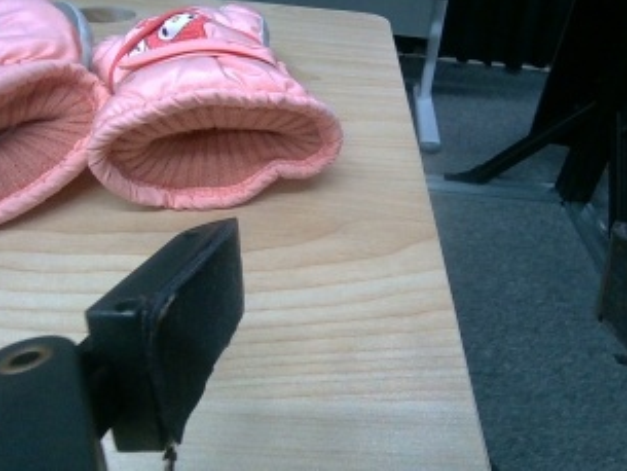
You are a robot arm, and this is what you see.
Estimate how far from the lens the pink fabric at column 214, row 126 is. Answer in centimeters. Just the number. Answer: 17.5
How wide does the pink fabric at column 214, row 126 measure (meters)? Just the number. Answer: 0.079
